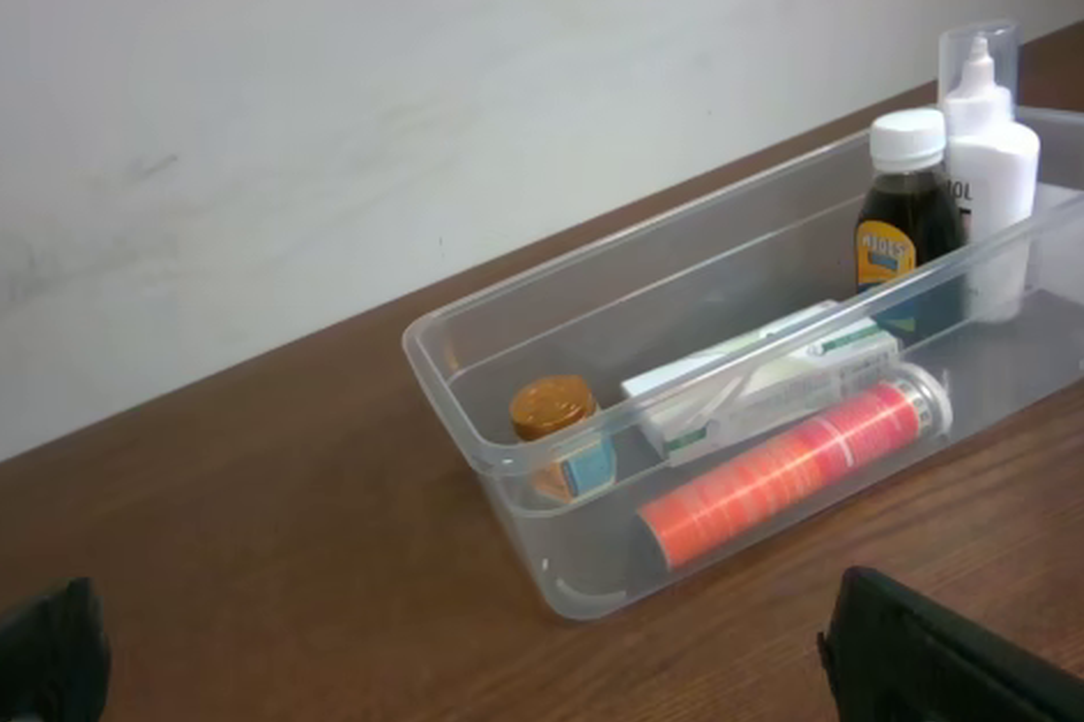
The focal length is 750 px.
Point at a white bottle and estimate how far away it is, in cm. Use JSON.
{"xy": [990, 143], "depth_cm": 34.1}
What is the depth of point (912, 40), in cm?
69.0
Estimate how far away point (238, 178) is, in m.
0.57
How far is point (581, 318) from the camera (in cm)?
38.0
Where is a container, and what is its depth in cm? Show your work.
Position in the image: (705, 274)
Endpoints: (772, 170), (910, 464)
Size in pixels = √((910 - 772)² + (464 - 170)²) = 325 px
Physical size ≈ 15.8 cm
Distance = focal length × physical size / size in pixels = 750 × 15.8 / 325 = 36.5 cm
